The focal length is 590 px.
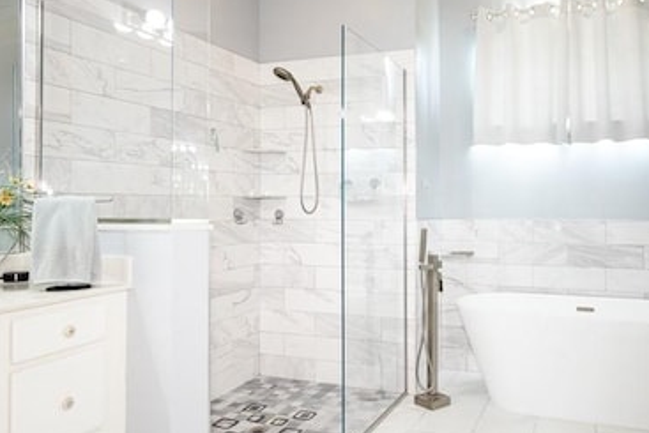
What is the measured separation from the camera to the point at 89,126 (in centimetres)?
243

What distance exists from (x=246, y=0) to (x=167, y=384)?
278cm

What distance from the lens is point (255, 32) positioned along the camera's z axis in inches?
160

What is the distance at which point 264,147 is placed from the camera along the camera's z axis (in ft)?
13.1

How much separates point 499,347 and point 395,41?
1.95 metres

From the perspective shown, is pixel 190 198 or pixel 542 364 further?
pixel 542 364

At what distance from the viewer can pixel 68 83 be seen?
242 centimetres

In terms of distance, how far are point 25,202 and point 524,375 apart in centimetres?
262

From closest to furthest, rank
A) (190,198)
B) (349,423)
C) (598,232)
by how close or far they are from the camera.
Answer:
(190,198)
(349,423)
(598,232)

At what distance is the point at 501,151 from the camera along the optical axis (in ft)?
13.6

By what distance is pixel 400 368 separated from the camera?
3.61 meters

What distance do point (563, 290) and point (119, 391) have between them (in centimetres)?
297

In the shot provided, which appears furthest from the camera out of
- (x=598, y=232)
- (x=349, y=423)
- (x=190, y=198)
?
(x=598, y=232)

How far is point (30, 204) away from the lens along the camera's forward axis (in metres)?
2.26

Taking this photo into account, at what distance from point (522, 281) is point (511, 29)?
1708 mm

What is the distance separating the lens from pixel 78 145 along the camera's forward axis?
94.7 inches

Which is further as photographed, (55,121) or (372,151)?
(372,151)

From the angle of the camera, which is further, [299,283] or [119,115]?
[299,283]

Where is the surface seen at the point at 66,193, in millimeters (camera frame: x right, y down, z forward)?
(-1030, -91, 2358)

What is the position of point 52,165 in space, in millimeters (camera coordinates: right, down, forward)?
(-1092, -205, 2372)

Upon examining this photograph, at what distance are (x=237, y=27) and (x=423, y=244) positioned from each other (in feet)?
6.04

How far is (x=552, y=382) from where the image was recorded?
3.17m

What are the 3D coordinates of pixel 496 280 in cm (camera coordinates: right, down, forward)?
(118, 44, 408)
